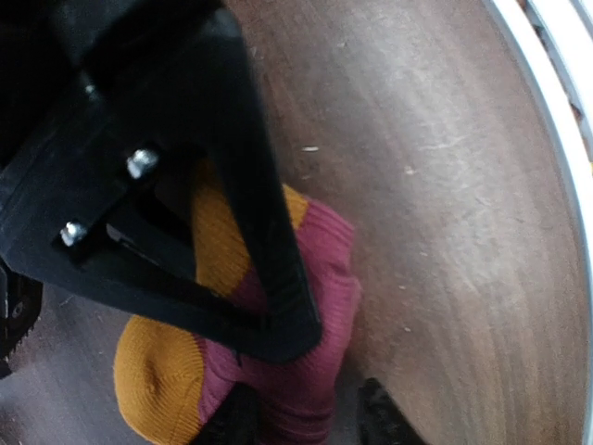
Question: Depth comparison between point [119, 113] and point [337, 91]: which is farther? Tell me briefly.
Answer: Probably point [337, 91].

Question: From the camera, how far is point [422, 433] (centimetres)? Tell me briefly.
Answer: Somewhere near 10.9 centimeters.

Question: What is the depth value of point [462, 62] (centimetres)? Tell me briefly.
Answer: Close to 9.0 centimeters.

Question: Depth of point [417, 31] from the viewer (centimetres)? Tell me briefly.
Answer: The depth is 9.1 centimeters.

